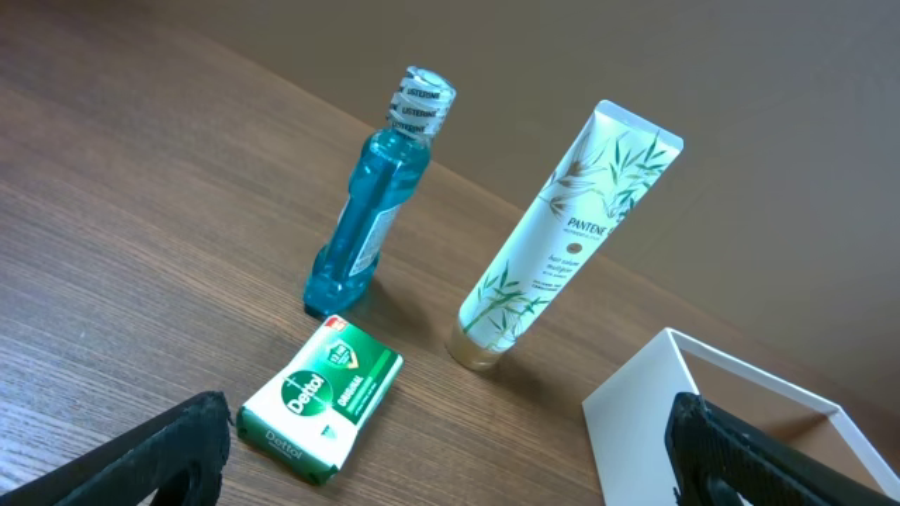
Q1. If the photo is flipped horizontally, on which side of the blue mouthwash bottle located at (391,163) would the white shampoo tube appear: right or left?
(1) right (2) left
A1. (2) left

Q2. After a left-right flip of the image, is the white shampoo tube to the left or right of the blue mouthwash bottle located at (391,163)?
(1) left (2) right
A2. (1) left

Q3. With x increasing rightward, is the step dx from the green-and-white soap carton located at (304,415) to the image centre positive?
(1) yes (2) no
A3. (1) yes

